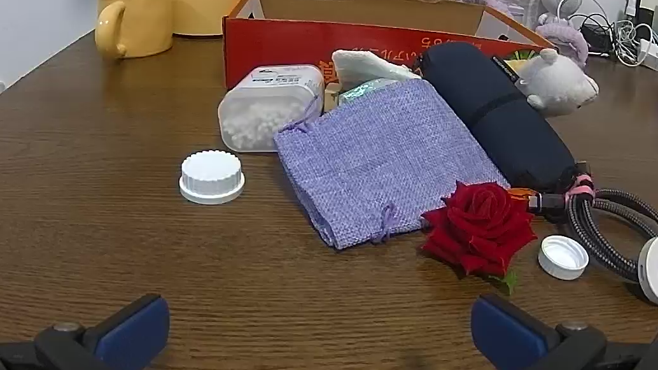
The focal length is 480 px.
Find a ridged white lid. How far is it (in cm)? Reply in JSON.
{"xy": [212, 176], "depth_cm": 27.6}
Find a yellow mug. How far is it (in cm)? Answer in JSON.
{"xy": [134, 18], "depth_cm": 50.1}
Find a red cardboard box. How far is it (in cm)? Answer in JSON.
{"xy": [279, 27], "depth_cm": 40.4}
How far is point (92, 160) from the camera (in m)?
0.313
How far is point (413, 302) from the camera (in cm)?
21.8
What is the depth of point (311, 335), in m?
0.199
